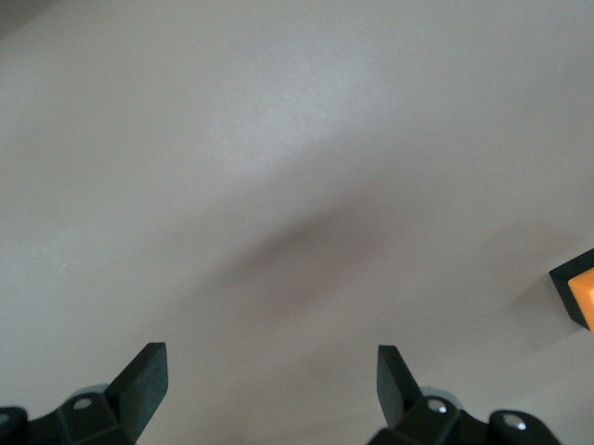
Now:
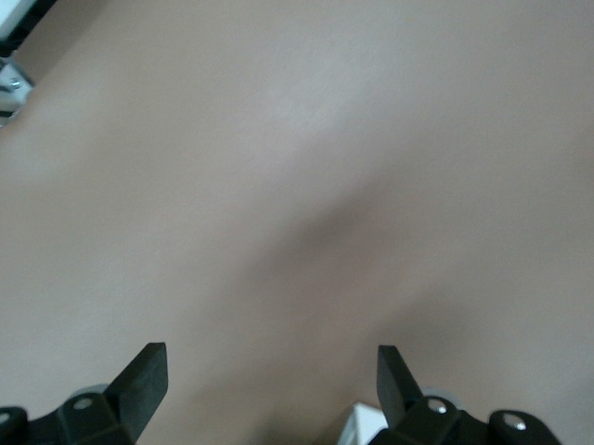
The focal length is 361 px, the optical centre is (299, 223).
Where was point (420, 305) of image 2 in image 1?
[321, 366]
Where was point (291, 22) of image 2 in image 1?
[245, 69]
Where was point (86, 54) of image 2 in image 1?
[23, 46]
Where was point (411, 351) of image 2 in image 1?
[305, 408]
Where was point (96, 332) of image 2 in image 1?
out of view
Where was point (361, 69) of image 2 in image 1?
[305, 130]
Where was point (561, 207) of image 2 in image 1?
[466, 299]
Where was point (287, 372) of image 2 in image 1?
[178, 408]
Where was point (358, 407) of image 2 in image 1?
out of view
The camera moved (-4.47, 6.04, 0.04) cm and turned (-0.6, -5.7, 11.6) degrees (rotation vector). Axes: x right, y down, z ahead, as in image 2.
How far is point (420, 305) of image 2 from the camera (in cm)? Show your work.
Match in image 1: (321, 366)
Lens distortion: small
With the camera's turn undone = (321, 366) rotated by (0.6, 5.7, -11.6) degrees = (385, 353)
Disparity in y = 353 − 305 = 48 px
Pixels from centre = 353 − 223 = 130 px
Depth = (focal length × move down − pixels from centre × move ahead) / disparity = (361 × 6.04 − 130 × 0.04) / 48 = (2180.44 − 5.2) / 48 = 2175.24 / 48 = 45.3 cm
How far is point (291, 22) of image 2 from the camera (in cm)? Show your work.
Match in image 1: (245, 69)
Lens distortion: small
With the camera's turn undone = (245, 69) rotated by (0.6, 5.7, -11.6) degrees = (251, 77)
Disparity in y = 77 − 22 = 55 px
Pixels from centre = 77 − 223 = -146 px
Depth = (focal length × move down − pixels from centre × move ahead) / disparity = (361 × 6.04 − (-146) × 0.04) / 55 = (2180.44 − (-5.84)) / 55 = 2186.28 / 55 = 39.8 cm
